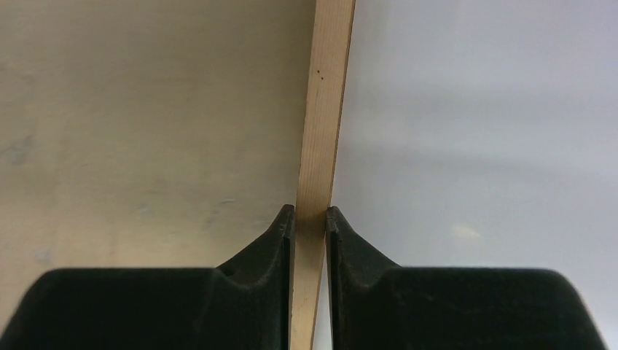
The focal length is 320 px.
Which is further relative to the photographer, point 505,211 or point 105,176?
point 105,176

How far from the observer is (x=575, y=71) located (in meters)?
0.133

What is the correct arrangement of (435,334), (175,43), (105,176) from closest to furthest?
(435,334) < (175,43) < (105,176)

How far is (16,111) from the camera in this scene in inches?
7.16

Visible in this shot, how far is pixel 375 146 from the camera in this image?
0.153 meters

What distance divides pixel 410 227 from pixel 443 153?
4.0 centimetres

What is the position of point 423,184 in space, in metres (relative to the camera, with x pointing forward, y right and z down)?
(0.153, 0.052, 0.002)

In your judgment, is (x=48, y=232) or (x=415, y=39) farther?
(x=48, y=232)

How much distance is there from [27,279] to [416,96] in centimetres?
27.2

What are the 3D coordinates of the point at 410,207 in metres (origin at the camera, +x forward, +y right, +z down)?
(0.157, 0.047, 0.013)

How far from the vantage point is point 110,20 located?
160 mm

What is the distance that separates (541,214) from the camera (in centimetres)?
14.8

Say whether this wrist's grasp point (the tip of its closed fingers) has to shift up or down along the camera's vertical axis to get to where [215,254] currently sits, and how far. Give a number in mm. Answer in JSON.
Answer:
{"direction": "down", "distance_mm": 28}

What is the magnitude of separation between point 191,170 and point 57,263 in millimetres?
121

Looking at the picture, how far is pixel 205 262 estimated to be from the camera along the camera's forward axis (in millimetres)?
185

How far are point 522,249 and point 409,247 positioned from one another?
0.053 metres

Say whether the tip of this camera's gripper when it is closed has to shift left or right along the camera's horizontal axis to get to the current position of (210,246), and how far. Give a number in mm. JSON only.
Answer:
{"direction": "left", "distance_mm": 59}

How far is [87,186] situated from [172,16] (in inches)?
4.37

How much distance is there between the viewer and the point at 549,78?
0.135 m

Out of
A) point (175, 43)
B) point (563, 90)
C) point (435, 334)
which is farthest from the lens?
point (175, 43)

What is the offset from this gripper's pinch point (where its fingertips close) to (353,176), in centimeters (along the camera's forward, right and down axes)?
(0.9, 2.1, -1.7)

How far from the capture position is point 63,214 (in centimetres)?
19.4

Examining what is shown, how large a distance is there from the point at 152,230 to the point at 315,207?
0.113 m

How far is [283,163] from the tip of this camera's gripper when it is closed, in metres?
0.031

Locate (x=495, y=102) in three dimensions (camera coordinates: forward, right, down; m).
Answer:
(0.140, 0.081, -0.035)

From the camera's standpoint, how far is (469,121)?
143 millimetres

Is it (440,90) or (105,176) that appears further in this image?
(105,176)
